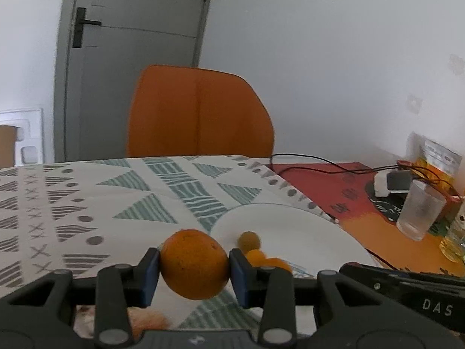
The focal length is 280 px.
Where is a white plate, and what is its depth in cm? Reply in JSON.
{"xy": [293, 235], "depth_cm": 33.9}
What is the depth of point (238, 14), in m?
1.267
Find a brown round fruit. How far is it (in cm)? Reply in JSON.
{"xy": [193, 263], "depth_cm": 12.9}
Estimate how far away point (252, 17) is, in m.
1.187
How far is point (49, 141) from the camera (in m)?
1.452
